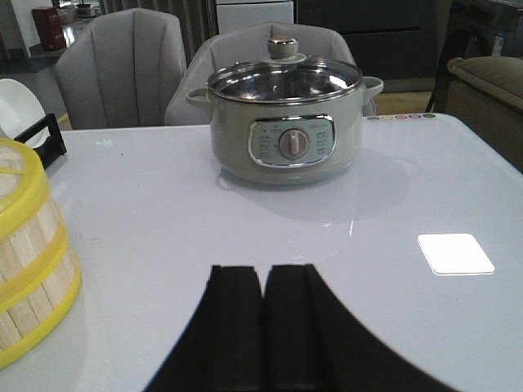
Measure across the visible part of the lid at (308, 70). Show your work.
Real span ~ 22.9 cm
Endpoints: (218, 70), (359, 70)
Span in the image = 359 - 218 = 141 px
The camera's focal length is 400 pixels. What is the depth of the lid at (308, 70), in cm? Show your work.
Depth = focal length * real span / span in the image = 400 * 22.9 / 141 = 65.0 cm
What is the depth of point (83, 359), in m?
0.369
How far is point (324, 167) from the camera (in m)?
0.581
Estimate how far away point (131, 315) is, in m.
0.412
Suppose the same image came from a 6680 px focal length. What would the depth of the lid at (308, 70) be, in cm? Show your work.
Depth = focal length * real span / span in the image = 6680 * 22.9 / 141 = 1084.9 cm
